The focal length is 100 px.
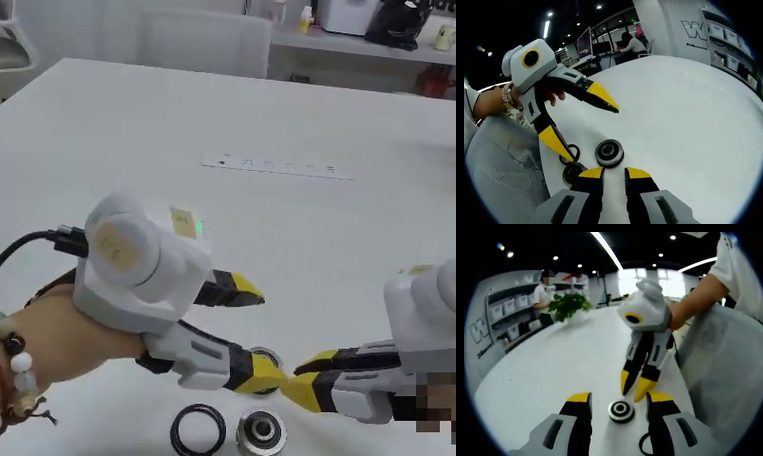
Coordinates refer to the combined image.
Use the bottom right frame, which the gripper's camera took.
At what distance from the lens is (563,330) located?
0.688 meters

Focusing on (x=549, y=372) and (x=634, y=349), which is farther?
(x=549, y=372)

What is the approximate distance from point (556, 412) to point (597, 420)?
0.091 metres

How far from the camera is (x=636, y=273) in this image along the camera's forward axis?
152.03 inches

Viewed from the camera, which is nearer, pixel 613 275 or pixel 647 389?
pixel 647 389

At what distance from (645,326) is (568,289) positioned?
3.815 metres

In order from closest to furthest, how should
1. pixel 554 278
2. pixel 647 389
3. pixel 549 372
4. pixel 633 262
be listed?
1. pixel 647 389
2. pixel 549 372
3. pixel 554 278
4. pixel 633 262

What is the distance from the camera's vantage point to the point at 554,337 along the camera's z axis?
57.0 centimetres

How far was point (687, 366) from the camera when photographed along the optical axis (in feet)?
0.708

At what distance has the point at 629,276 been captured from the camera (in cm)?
403.8

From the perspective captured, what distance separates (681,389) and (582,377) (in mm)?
236

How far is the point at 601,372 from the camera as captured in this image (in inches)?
9.76

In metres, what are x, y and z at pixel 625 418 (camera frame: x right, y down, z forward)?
(0.013, 0.109, 0.121)

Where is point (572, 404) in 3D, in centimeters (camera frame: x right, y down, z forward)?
(-4.1, 5.4, 7.4)

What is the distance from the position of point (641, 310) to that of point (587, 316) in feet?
3.399

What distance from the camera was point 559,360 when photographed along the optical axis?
32.0 centimetres

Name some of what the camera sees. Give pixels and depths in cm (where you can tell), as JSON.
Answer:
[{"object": "person", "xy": [543, 288]}, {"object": "metal wheel", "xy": [621, 410], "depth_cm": 13.3}]

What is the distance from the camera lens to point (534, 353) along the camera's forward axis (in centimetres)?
40.2
